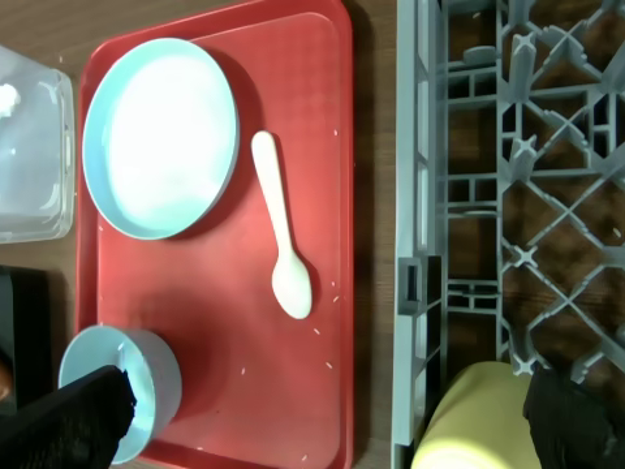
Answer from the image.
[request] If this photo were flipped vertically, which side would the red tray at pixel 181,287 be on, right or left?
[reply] Left
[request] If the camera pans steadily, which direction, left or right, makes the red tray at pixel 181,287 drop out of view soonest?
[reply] Right
